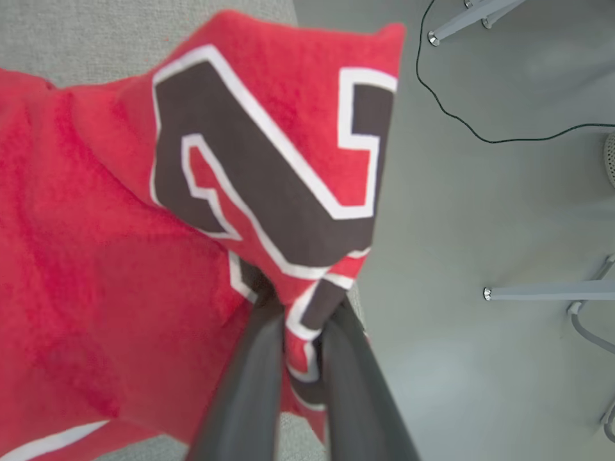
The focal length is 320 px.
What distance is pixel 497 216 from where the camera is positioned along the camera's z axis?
1045 mm

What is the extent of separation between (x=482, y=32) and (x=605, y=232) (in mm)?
909

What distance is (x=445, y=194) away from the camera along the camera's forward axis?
3.144ft

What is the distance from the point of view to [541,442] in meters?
1.050

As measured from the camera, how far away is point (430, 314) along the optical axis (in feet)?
2.986

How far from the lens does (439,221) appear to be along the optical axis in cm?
93.8

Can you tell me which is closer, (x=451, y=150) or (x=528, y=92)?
(x=451, y=150)

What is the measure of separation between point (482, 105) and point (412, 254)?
0.573 m

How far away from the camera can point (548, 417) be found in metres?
1.057

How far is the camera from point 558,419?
1.078m

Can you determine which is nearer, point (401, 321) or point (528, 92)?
point (401, 321)

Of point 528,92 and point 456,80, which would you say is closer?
point 456,80

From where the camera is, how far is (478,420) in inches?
37.19

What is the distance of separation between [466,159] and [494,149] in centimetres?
13.3

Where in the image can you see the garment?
(42, 256)

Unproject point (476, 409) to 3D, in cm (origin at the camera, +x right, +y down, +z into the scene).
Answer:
(49.5, 52.7, 94.1)

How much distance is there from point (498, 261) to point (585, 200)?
1.688 feet

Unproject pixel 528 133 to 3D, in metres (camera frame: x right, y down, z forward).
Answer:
(0.766, -0.338, 1.118)
